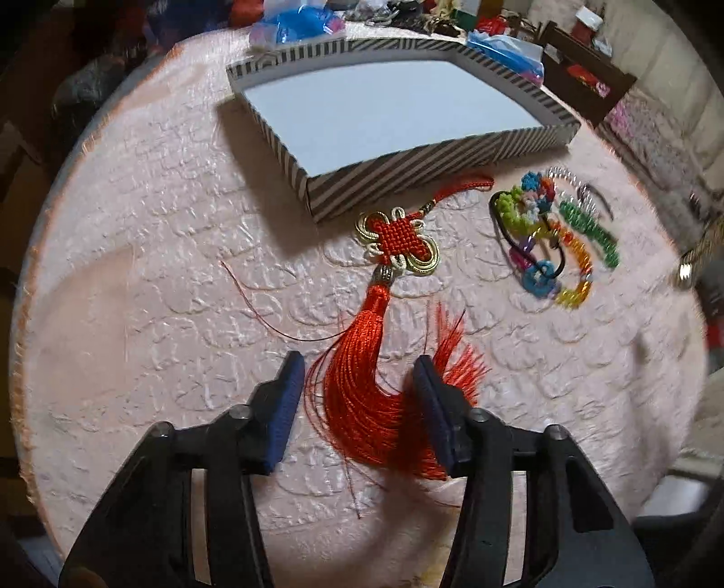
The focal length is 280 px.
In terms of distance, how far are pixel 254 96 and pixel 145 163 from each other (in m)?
0.126

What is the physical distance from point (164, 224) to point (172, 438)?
0.146 meters

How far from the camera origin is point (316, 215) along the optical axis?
14.7cm

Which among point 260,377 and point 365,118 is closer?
point 260,377

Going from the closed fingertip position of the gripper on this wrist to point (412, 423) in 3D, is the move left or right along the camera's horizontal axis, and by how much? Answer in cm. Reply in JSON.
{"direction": "right", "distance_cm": 2.5}

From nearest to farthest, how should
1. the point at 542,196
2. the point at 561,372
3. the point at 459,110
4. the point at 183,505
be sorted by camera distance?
the point at 183,505 → the point at 561,372 → the point at 542,196 → the point at 459,110

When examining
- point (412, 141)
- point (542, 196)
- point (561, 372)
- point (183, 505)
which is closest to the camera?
point (183, 505)

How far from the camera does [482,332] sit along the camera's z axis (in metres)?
0.136

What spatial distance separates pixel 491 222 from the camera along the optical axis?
0.541 feet

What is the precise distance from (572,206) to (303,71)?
1.016 ft

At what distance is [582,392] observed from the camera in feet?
0.404

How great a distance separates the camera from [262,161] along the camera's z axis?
176 millimetres

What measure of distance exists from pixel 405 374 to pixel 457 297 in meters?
0.050

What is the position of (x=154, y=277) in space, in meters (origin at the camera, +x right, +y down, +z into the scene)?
(-0.123, -0.011, 0.136)

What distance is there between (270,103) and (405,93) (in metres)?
0.132

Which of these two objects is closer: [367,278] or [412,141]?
[367,278]

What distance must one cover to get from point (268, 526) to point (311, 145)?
9.24 inches

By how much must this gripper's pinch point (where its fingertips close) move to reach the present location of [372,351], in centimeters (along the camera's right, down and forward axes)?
(0.7, -1.0, -0.6)

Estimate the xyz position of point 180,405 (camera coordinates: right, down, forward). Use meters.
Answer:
(-0.089, 0.054, 0.111)

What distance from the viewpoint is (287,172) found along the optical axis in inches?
6.07

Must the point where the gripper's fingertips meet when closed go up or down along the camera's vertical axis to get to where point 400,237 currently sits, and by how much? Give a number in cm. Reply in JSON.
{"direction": "up", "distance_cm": 6.8}

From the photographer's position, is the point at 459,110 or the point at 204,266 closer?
the point at 204,266

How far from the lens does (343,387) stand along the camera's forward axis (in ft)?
0.390

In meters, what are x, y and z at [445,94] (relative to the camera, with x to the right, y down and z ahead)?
(0.094, -0.217, 0.232)

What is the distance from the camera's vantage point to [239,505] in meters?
0.046

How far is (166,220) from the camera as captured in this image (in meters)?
0.153

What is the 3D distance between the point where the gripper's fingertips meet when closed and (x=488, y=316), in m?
0.075
